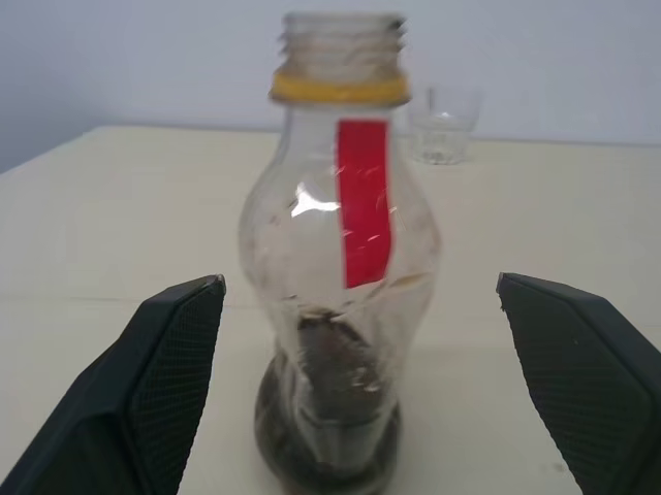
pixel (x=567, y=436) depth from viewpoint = 7.5cm
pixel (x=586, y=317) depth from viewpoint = 7.1cm
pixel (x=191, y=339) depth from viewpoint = 7.9cm
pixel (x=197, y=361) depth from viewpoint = 8.2cm
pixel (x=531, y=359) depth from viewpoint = 8.6cm
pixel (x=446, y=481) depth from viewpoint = 15.2cm
